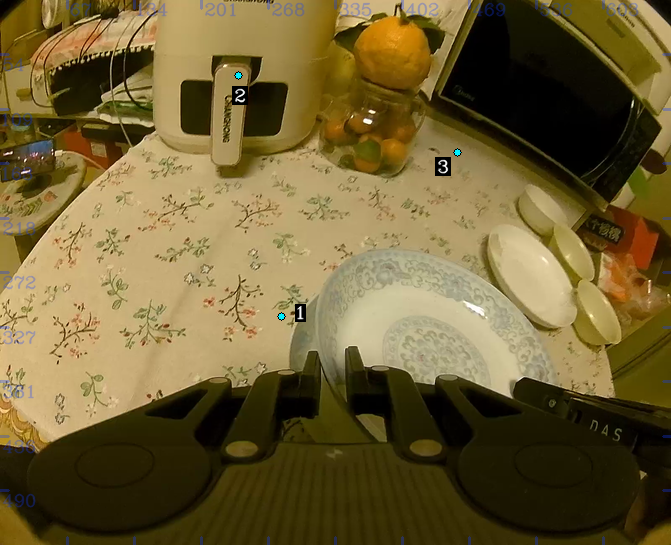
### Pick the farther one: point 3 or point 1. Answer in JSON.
{"answer": "point 3"}

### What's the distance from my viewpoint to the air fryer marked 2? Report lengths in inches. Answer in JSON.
{"answer_in": 9.2}

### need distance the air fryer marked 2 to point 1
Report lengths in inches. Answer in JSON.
{"answer_in": 9.0}

